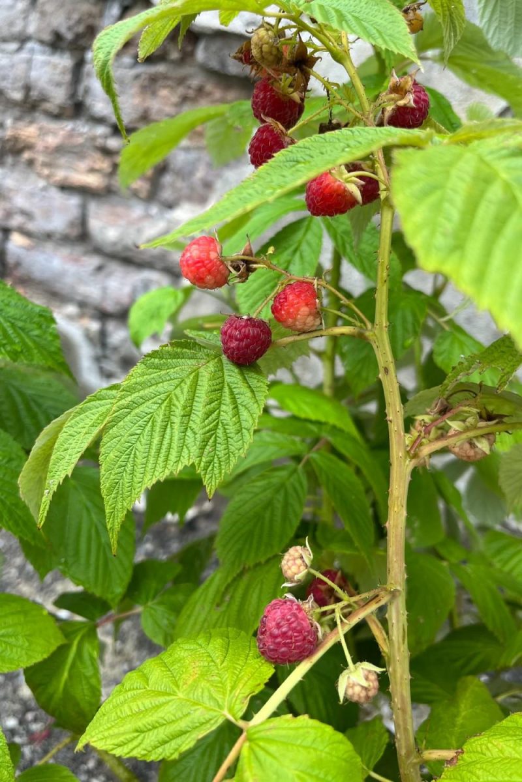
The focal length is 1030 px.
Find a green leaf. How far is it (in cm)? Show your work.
Location: (299, 167)
Edge pixels: (147, 245), (422, 132)
Apparent span = √((422 − 147)² + (245 − 132)²) = 297 px
Actual span ≈ 9.0 cm
Depth = focal length × actual span / apparent span = 1030 × 9.0 / 297 = 31.2 cm
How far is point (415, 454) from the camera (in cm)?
40.0
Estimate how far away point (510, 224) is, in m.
0.298
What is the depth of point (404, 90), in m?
0.390
